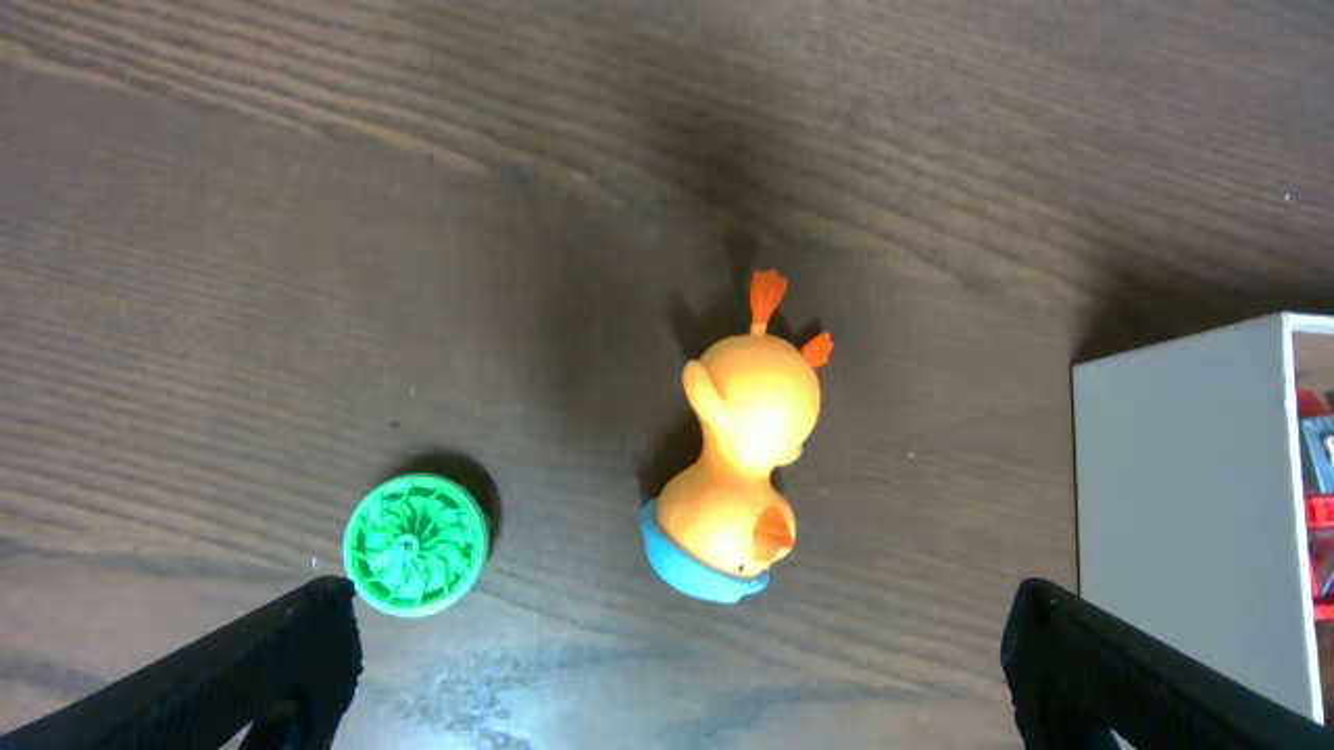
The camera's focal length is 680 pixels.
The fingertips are 0.190 metres off the tabletop.
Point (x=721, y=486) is 0.045 metres above the tabletop.
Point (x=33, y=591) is 0.000 metres above the tabletop.
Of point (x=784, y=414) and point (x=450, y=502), point (x=450, y=502) is lower.
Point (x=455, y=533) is 0.024 metres above the tabletop.
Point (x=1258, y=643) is 0.087 metres above the tabletop.
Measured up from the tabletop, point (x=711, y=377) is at 0.048 metres.
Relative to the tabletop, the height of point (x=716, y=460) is 0.041 metres.
